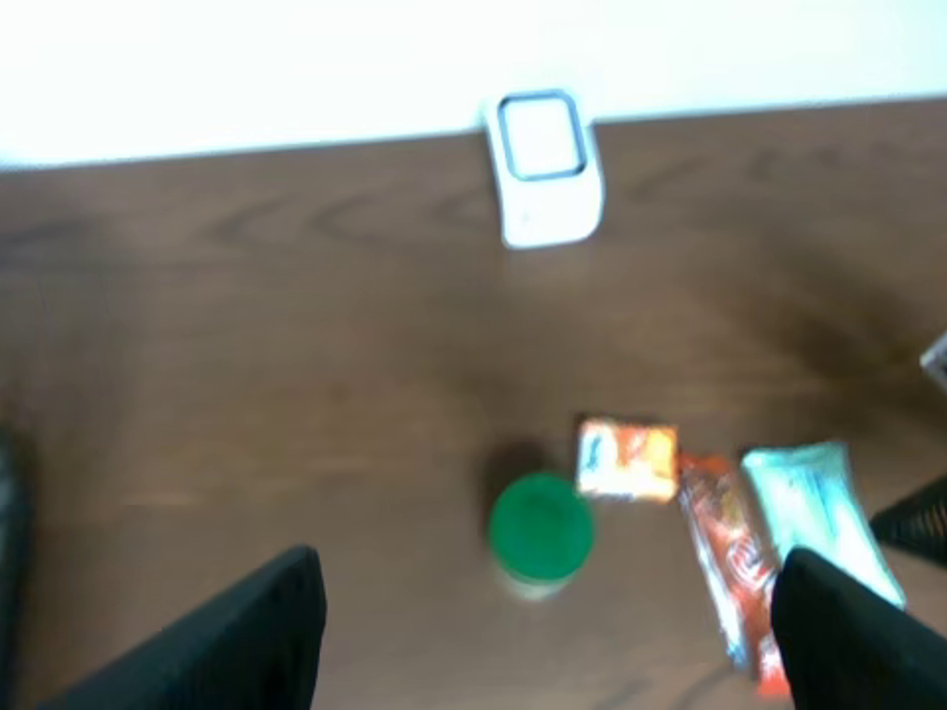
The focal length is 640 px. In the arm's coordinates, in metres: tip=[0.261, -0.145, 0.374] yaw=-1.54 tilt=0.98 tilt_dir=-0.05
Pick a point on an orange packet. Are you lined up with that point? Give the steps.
Orange packet: at (734, 559)
Where the gripper would land if lowered straight down: (474, 686)
Offset right in the image: about 0.184 m
Offset up in the image: about 0.084 m
Image right, in the arm's axes = (cos(yaw), sin(yaw)) = (cos(-1.54), sin(-1.54)) = (0.031, -1.000)
Image up, in the arm's axes = (-sin(yaw), cos(yaw)) = (1.000, 0.031)
Move = offset right * image right + offset up * image up = 0.184 * (0.031, -1.000) + 0.084 * (1.000, 0.031) = (0.090, -0.181) m
New position = tip + move = (0.261, -0.145) + (0.090, -0.181) = (0.351, -0.326) m
Length of the move = sqrt(0.090^2 + (-0.181)^2) = 0.202 m
Lined up (within 0.02 m)? 0.202 >= 0.02, so no
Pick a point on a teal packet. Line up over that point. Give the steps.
Teal packet: at (801, 482)
Where the gripper would land if lowered straight down: (474, 686)
Offset right in the image: about 0.238 m
Offset up in the image: about 0.139 m
Image right, in the arm's axes = (cos(yaw), sin(yaw)) = (cos(-1.54), sin(-1.54)) = (0.031, -1.000)
Image up, in the arm's axes = (-sin(yaw), cos(yaw)) = (1.000, 0.031)
Move = offset right * image right + offset up * image up = 0.238 * (0.031, -1.000) + 0.139 * (1.000, 0.031) = (0.146, -0.234) m
New position = tip + move = (0.261, -0.145) + (0.146, -0.234) = (0.407, -0.379) m
Length of the move = sqrt(0.146^2 + (-0.234)^2) = 0.276 m
Lined up before the move (within 0.02 m)? 0.276 >= 0.02, so no
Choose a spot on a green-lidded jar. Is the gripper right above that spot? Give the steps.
Green-lidded jar: at (543, 515)
Where the gripper would land if lowered straight down: (474, 686)
Offset right in the image: about 0.035 m
Offset up in the image: about 0.093 m
Image right, in the arm's axes = (cos(yaw), sin(yaw)) = (cos(-1.54), sin(-1.54)) = (0.031, -1.000)
Image up, in the arm's axes = (-sin(yaw), cos(yaw)) = (1.000, 0.031)
Move = offset right * image right + offset up * image up = 0.035 * (0.031, -1.000) + 0.093 * (1.000, 0.031) = (0.094, -0.032) m
New position = tip + move = (0.261, -0.145) + (0.094, -0.032) = (0.355, -0.177) m
Length of the move = sqrt(0.094^2 + (-0.032)^2) = 0.099 m
Lined up (within 0.02 m)? 0.099 >= 0.02, so no
